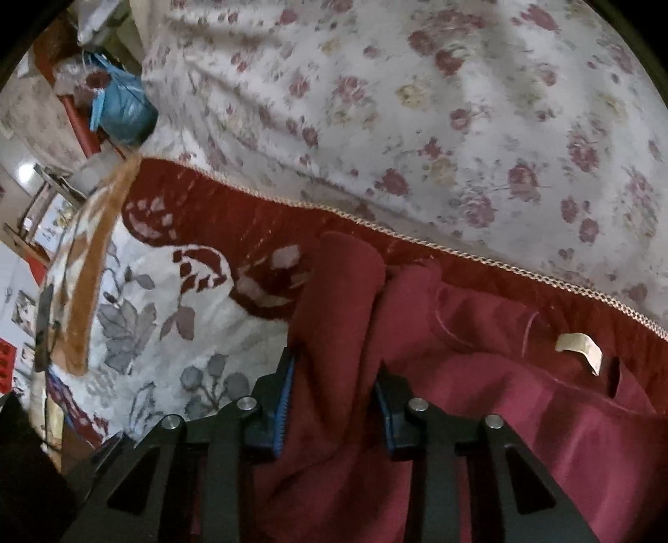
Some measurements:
Q: What is the depth value of the leaf-patterned blanket at pixel x=138, y=318? Round it.
A: 30 cm
Q: If I'm looking through this camera, how far away is the floral bedsheet at pixel x=459, y=125? Round it.
A: 14 cm
Q: Depth reading at the point at x=160, y=158? Round it.
A: 33 cm
Q: Please report the distance between the lens and the point at x=475, y=323. Round it.
A: 15 cm
Q: Of the point at x=312, y=457 and the point at x=114, y=331, which lies nearer to the camera?
A: The point at x=312, y=457
Q: Depth to the point at x=539, y=276, please. Round it.
A: 17 cm
